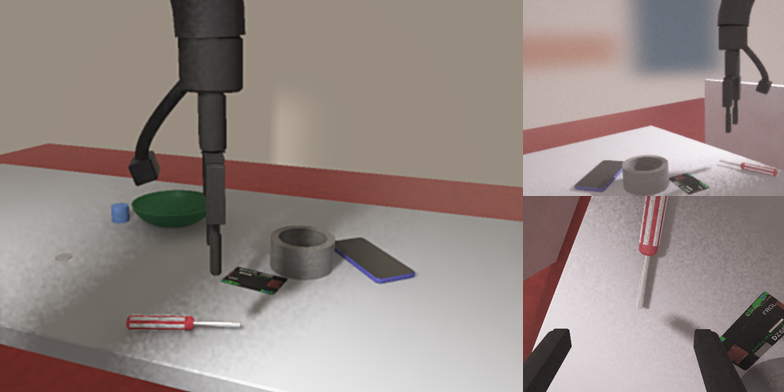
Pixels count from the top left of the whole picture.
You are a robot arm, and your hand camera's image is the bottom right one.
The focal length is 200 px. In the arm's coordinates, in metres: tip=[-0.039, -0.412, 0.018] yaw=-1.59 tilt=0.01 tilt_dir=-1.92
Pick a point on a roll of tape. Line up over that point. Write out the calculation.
Roll of tape: pixel (773, 388)
Going straight down, the gripper lands at: (640, 279)
Offset right in the picture ~ 0.132 m
Offset up in the picture ~ -0.108 m
Picture right, in the arm's axes = (cos(yaw), sin(yaw)) = (cos(-1.59), sin(-1.59)) = (-0.019, -1.000)
Picture up, in the arm's axes = (-sin(yaw), cos(yaw)) = (1.000, -0.019)
Move = offset right * picture right + offset up * picture up = 0.132 * (-0.019, -1.000) + (-0.108) * (1.000, -0.019) = (-0.111, -0.130) m
New position = tip + move = (-0.039, -0.412) + (-0.111, -0.130) = (-0.150, -0.542) m
Distance to move = sqrt((-0.111)**2 + (-0.130)**2) = 0.171 m
Lined up before moving (within 0.02 m)? 0.171 >= 0.02, so no
